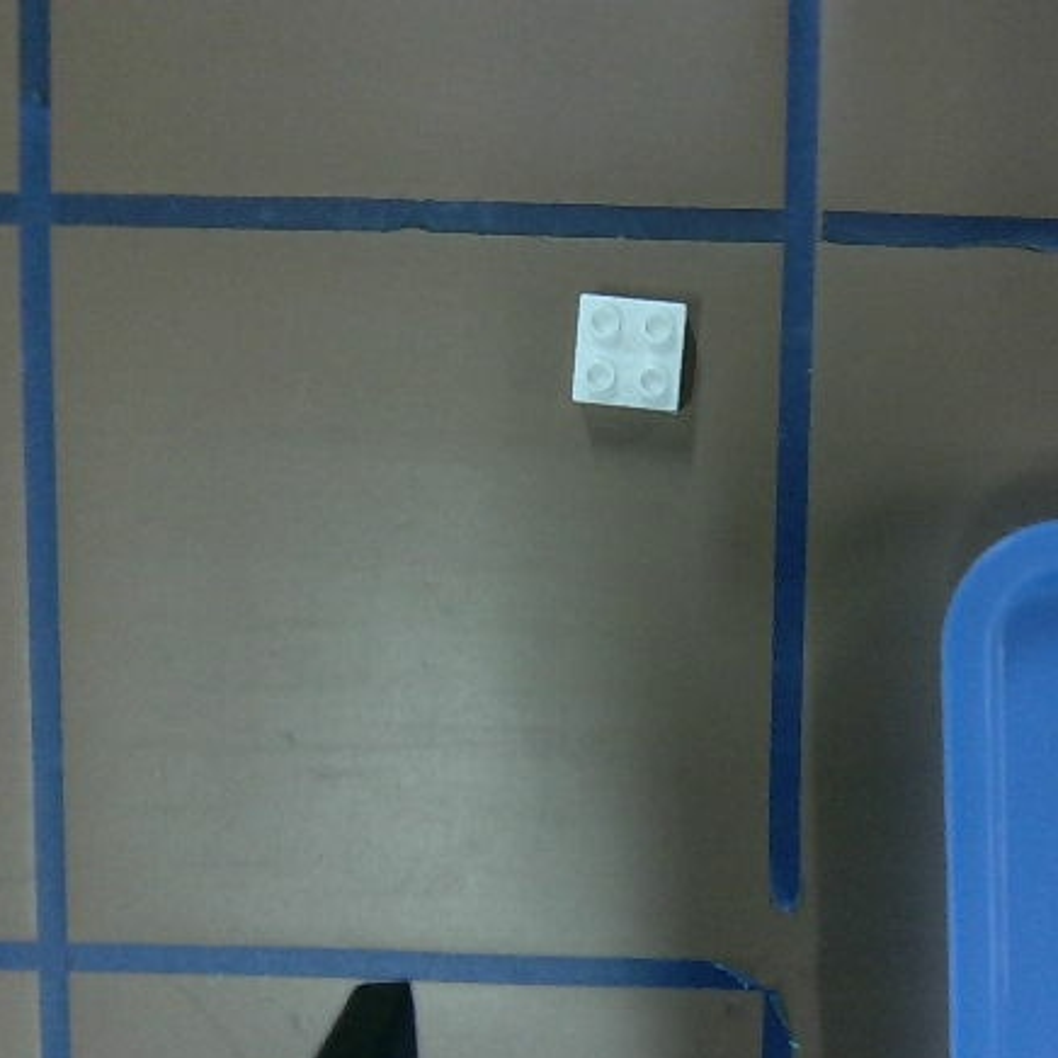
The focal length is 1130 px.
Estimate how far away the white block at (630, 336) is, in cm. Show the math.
Physical span: about 3.2 cm
Edge pixels: (625, 405), (634, 299)
Apparent span = sqrt((634 - 625)^2 + (405 - 299)^2) = 106 px
Depth = focal length * physical span / apparent span = 1130 * 3.2 / 106 = 34.1 cm
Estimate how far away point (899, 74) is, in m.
0.35
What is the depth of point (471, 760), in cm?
37.1
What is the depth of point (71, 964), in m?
0.38
